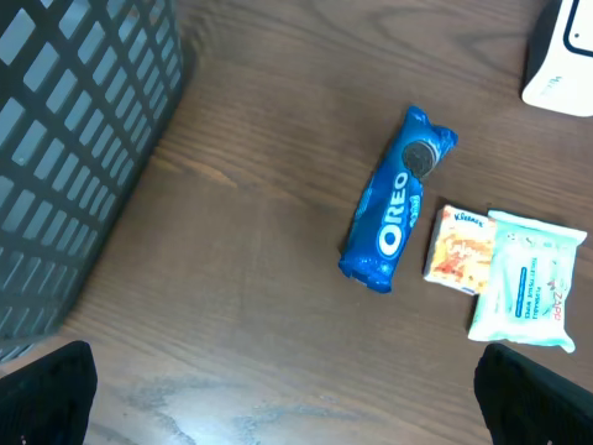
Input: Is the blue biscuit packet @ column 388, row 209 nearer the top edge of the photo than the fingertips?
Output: Yes.
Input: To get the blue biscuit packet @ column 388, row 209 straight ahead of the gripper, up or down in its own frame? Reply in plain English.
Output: For pointing at the blue biscuit packet @ column 388, row 209, the required vertical shift in the gripper frame is down.
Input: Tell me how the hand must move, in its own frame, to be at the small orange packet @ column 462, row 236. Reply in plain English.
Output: Measured from the fingertips in the end effector's frame, the small orange packet @ column 462, row 236 lies 16.5 centimetres right, 10.2 centimetres down and 25.6 centimetres forward.
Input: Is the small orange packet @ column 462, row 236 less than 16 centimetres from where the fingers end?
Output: No
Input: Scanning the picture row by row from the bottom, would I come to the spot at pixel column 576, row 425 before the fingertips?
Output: Yes.
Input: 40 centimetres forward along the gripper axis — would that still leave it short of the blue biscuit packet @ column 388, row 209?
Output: No
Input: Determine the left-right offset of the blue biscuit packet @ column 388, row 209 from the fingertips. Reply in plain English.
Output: Centering the tool tip on the blue biscuit packet @ column 388, row 209 calls for a sideways translation of 10.0 centimetres right.
